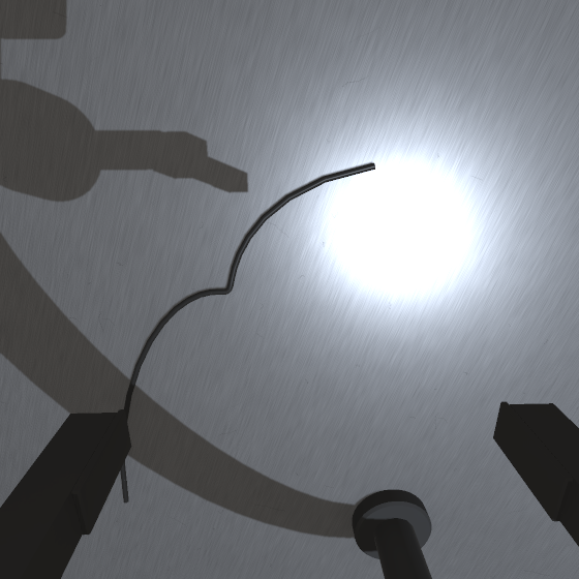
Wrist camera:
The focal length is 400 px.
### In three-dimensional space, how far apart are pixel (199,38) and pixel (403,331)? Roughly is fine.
approx. 32 cm

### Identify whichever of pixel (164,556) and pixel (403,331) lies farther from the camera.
pixel (164,556)

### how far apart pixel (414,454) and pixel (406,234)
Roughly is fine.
approx. 25 cm

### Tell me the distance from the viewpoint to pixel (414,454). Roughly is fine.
approx. 45 cm

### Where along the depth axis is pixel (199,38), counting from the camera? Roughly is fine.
approx. 32 cm

